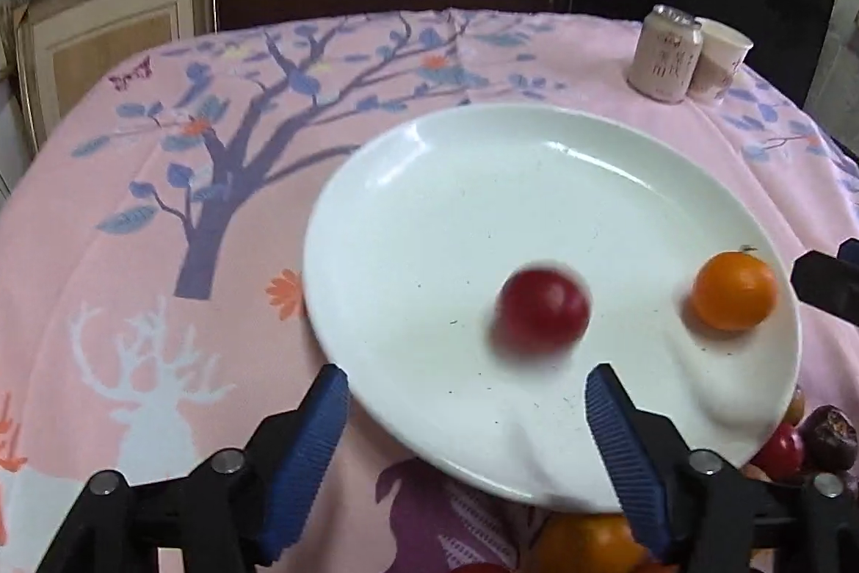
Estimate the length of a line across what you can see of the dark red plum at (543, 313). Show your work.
Actual size ≈ 4.0 cm
Endpoints: (494, 309), (589, 318)
Apparent size = √((589 − 494)² + (318 − 309)²) = 95 px
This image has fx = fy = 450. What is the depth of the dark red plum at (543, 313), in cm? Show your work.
Distance = focal length × actual size / apparent size = 450 × 4.0 / 95 = 18.9 cm
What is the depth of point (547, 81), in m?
0.405
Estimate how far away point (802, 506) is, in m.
0.056
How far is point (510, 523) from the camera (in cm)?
15.6
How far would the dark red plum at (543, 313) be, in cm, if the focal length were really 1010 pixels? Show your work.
Distance = focal length × actual size / apparent size = 1010 × 4.0 / 95 = 42.5 cm
